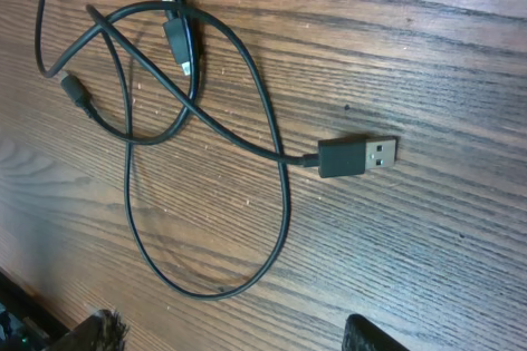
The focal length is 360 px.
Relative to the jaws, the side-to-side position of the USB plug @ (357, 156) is 0.05 m to the right.
